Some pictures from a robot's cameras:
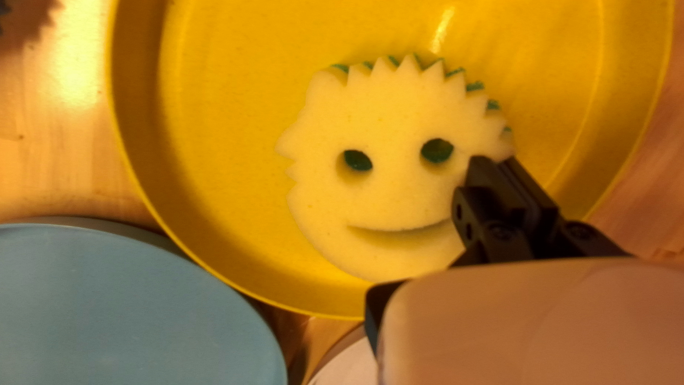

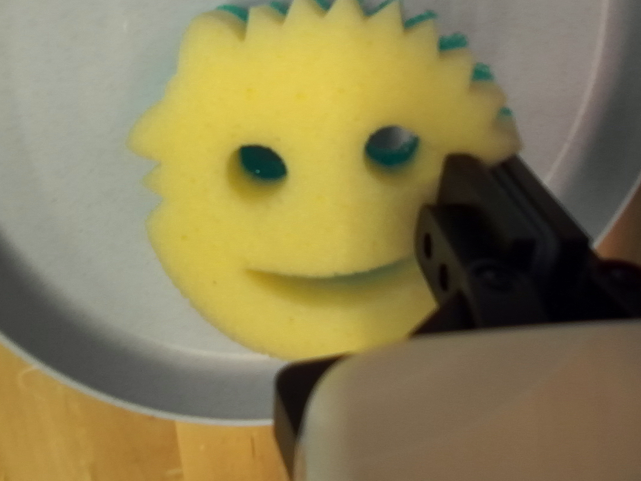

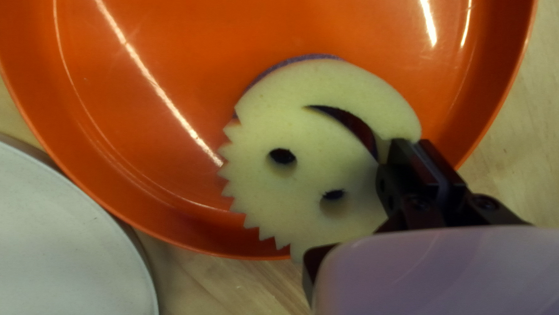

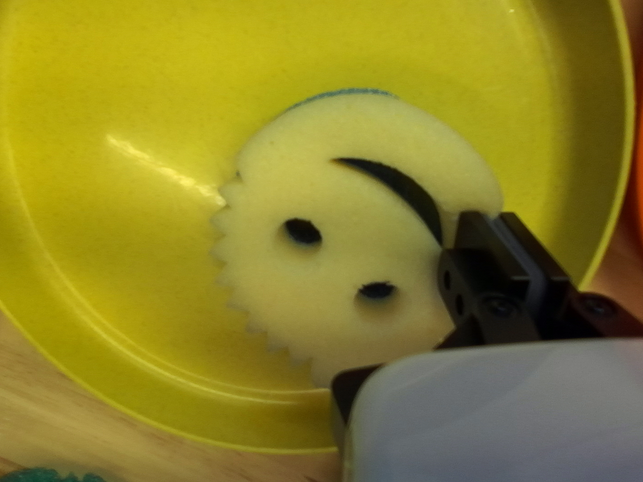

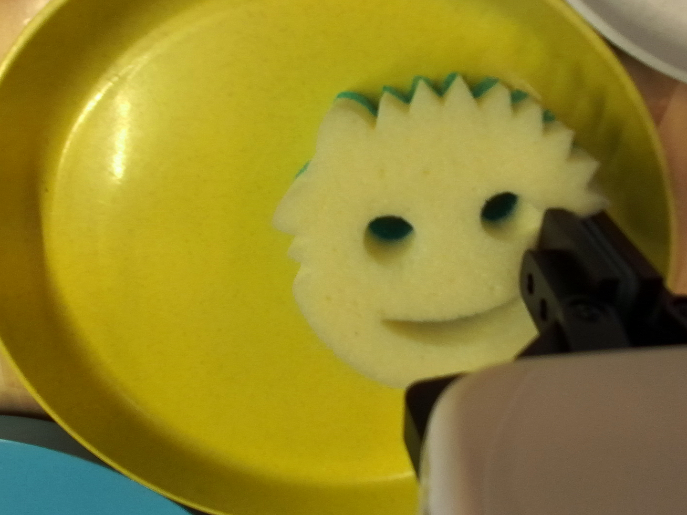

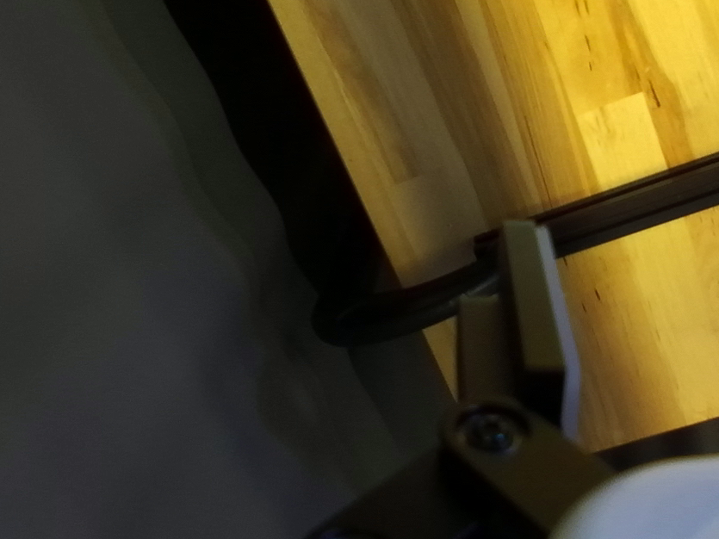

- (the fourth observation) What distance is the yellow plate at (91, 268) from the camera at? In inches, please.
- about 8.1 inches
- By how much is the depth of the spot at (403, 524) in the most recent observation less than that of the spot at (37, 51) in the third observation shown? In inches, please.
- 2.4 inches
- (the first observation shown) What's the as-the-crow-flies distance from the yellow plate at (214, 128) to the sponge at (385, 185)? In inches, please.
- about 3.7 inches
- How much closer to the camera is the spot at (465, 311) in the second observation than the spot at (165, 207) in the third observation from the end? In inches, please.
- 3.3 inches
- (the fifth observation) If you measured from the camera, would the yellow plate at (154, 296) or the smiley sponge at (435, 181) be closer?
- the smiley sponge
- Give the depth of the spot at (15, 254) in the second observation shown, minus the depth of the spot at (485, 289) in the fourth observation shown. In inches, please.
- 2.5 inches
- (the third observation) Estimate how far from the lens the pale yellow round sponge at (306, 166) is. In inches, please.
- about 6.4 inches
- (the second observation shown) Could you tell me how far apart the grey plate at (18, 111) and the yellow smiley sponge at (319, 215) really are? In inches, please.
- about 3.8 inches
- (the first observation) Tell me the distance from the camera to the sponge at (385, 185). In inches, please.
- about 6.3 inches
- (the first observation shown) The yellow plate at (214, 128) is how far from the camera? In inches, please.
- about 7.6 inches
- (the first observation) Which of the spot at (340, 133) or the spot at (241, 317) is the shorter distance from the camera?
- the spot at (340, 133)
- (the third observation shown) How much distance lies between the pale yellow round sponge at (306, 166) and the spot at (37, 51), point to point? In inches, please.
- about 5.6 inches
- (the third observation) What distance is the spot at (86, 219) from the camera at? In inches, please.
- about 8.1 inches
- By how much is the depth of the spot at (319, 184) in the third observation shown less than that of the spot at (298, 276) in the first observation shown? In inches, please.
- 2.7 inches
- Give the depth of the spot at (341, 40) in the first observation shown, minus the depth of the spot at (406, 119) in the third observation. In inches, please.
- 1.2 inches
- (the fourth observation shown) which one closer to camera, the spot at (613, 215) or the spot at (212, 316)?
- the spot at (613, 215)
